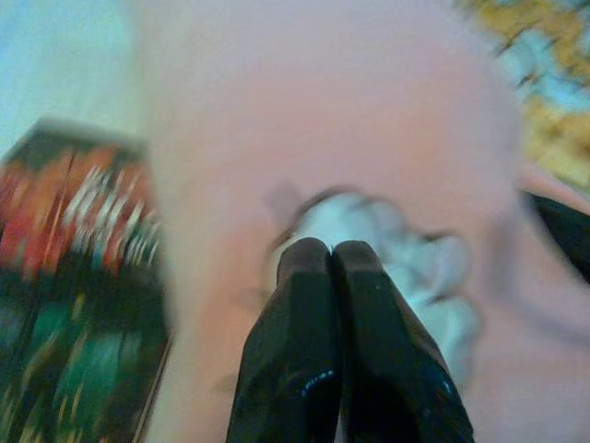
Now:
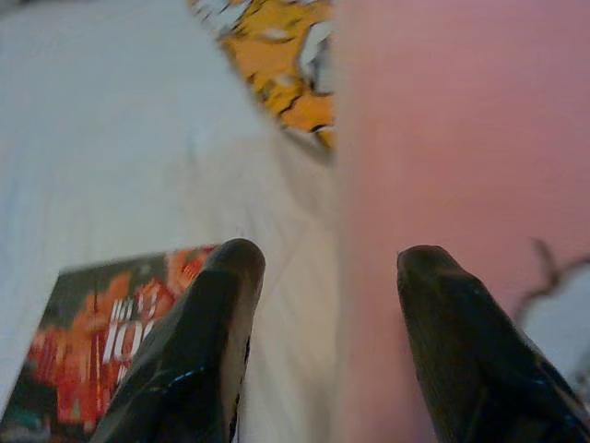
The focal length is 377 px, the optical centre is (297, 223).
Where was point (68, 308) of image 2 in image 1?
[42, 153]
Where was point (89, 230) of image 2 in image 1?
[87, 92]
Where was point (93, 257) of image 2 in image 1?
[83, 118]
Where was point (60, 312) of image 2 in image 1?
[32, 153]
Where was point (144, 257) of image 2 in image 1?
[137, 137]
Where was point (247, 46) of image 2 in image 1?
out of view
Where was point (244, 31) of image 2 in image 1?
out of view
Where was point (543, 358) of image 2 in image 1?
on the gripper
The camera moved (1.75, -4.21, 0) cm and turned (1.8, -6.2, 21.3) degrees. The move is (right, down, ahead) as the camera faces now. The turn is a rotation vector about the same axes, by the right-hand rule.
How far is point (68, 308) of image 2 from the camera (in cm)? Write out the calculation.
Same point in image 1: (42, 153)
Lens distortion: small
Corrected for the turn = (42, 153) rotated by (-1.8, 6.2, -21.3) degrees = (92, 253)
Shift in y = 253 − 308 = -55 px
Pixels from centre = 253 − 223 = 30 px
Depth = (focal length × move down − pixels from centre × move ahead) ÷ shift = (377 × (-4.21) − 30 × 0) ÷ (-55) = (-1587.17 − 0) ÷ (-55) = -1587.17 ÷ (-55) = 28.9 cm
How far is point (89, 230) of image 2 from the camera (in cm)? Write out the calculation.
Same point in image 1: (87, 92)
Lens distortion: small
Corrected for the turn = (87, 92) rotated by (-1.8, 6.2, -21.3) degrees = (110, 184)
Shift in y = 184 − 230 = -46 px
Pixels from centre = 184 − 223 = -39 px
Depth = (focal length × move down − pixels from centre × move ahead) ÷ shift = (377 × (-4.21) − (-39) × 0) ÷ (-46) = (-1587.17 − 0) ÷ (-46) = -1587.17 ÷ (-46) = 34.5 cm
